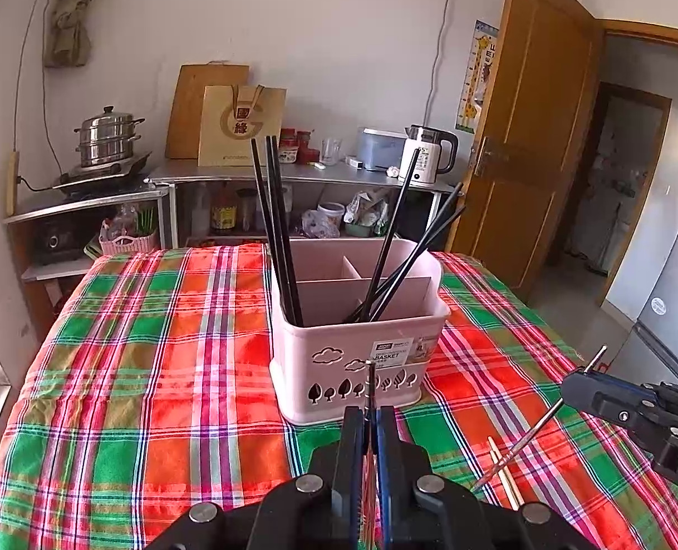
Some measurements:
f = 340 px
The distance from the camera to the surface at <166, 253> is 554 millimetres.
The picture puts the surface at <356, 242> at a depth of 332 millimetres.
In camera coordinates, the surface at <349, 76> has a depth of 1412 millimetres.
